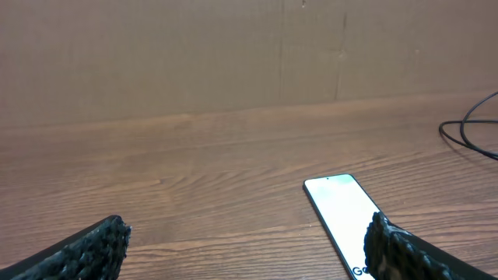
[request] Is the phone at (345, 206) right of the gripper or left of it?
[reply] Right.
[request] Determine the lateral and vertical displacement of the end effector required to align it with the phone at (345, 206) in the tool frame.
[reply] Right: 12.1 cm; down: 14.4 cm.
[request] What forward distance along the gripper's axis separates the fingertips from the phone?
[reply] 18.1 cm.
